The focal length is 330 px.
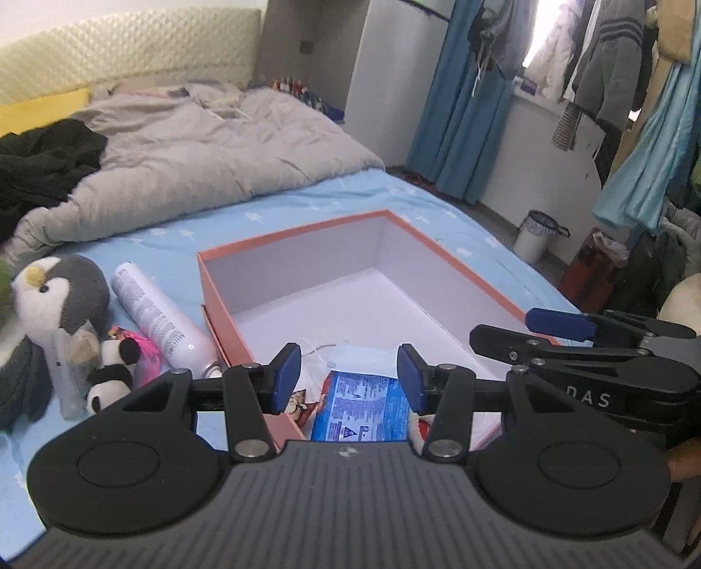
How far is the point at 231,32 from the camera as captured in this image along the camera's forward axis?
4.442 ft

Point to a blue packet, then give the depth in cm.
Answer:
(362,404), 32.4 cm

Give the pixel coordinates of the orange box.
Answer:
[438, 252]

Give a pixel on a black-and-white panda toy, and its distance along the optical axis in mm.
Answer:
(109, 376), 273 mm

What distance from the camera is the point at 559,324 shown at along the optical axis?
7.92 inches

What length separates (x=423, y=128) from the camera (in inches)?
85.94

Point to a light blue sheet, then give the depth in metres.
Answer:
[280, 210], 0.658 metres

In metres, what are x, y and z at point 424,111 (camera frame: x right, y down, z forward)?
(0.540, -1.182, 2.122)

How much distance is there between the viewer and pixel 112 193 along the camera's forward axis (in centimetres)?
46.2

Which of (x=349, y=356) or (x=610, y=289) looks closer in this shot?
(x=349, y=356)

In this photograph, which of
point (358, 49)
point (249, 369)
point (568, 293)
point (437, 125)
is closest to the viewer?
point (249, 369)

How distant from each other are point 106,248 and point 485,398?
60.9 cm

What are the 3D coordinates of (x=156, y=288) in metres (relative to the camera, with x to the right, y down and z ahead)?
(-0.255, 0.017, 0.380)

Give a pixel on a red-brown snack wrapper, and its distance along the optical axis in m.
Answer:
(300, 404), 0.317 m

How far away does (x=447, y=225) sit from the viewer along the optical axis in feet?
2.525

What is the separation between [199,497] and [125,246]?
1.900ft

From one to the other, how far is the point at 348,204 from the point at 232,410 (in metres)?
0.696

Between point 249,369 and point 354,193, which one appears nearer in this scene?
point 249,369

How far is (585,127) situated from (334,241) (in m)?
1.926

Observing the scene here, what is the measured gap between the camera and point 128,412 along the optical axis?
2.44 inches

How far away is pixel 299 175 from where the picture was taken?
2.398 ft

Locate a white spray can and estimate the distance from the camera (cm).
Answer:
(154, 310), 34.8 cm

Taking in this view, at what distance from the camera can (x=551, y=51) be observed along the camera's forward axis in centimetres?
98.2
